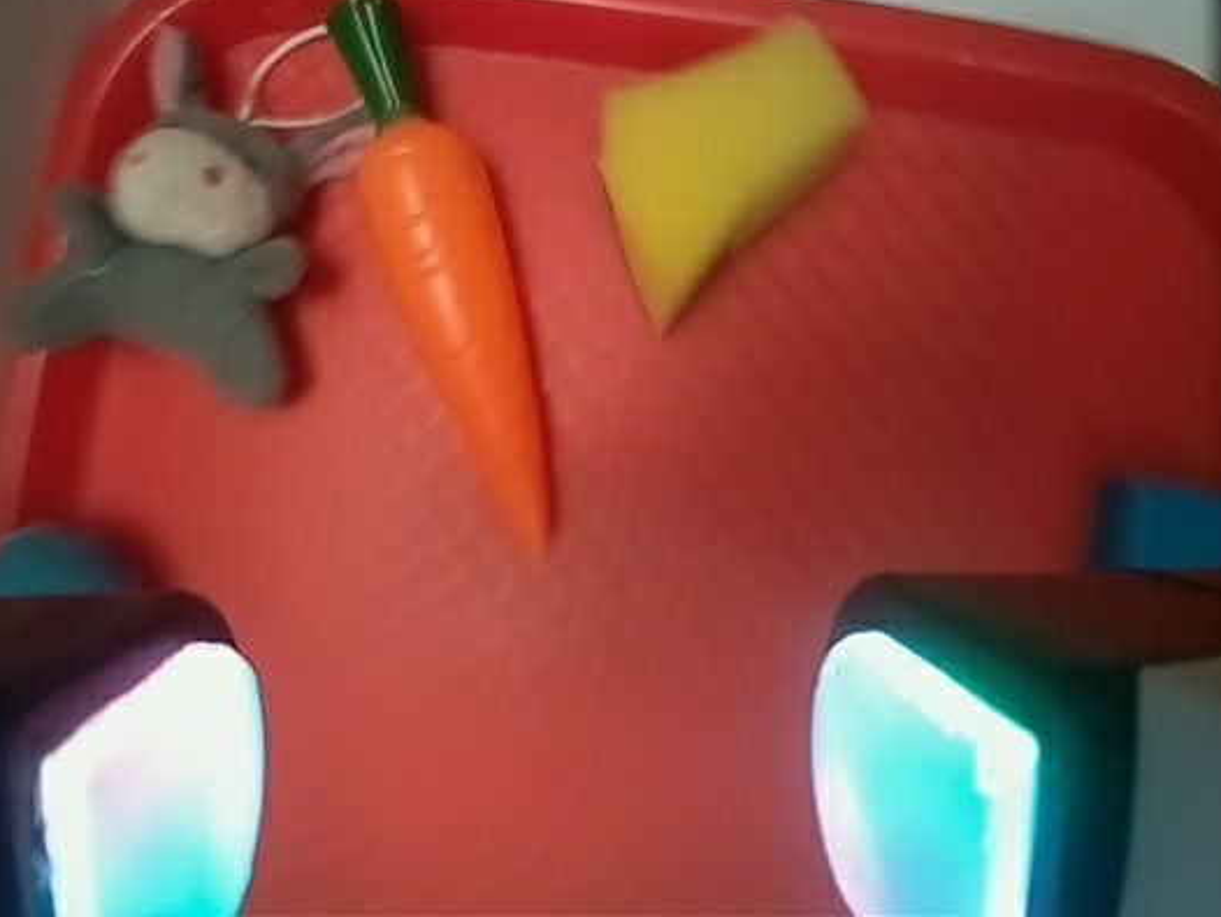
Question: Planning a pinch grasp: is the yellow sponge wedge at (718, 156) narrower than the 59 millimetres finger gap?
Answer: Yes

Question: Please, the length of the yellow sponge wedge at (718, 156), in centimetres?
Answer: 5.7 centimetres

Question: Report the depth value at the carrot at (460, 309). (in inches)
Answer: 6.5 inches

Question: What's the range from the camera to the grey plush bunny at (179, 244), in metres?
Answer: 0.163 metres

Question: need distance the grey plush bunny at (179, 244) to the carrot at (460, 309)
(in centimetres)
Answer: 6.2 centimetres

